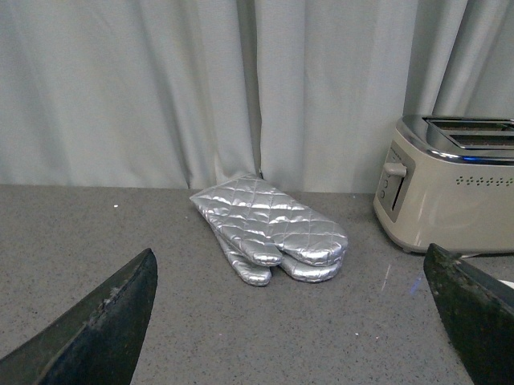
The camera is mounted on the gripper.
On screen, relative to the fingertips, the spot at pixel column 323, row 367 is lower.
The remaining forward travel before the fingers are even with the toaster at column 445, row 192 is 30.8 centimetres.
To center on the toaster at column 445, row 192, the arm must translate right.
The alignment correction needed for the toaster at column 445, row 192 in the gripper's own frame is 25.3 centimetres to the right and 15.0 centimetres down.
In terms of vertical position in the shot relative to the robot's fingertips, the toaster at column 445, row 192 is further up.
